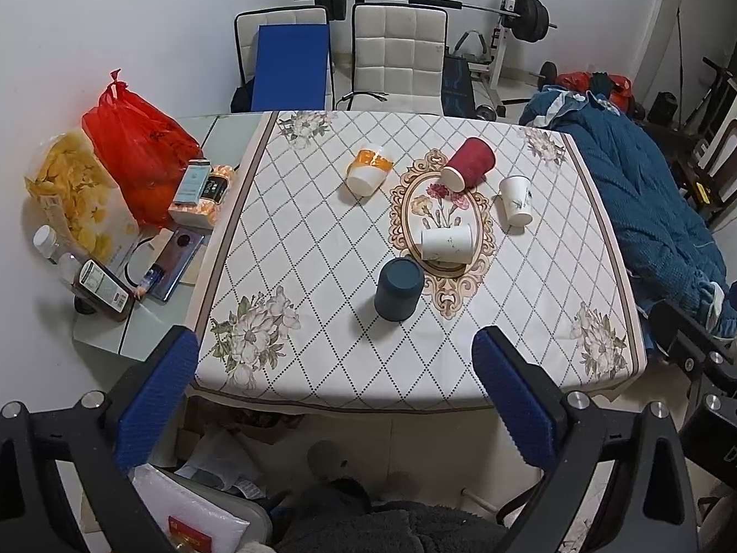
[request] Suppose the white cup located at (515, 192) was accidentally set down in the orange-and-white cup located at (365, 175)'s spot. To return it, should it go right or left in this view? Format: JSON
[reply] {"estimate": "right"}
[request] Which side of the image has the snack bag located at (82, 202) in it, left or right? Format: JSON
[reply] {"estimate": "left"}
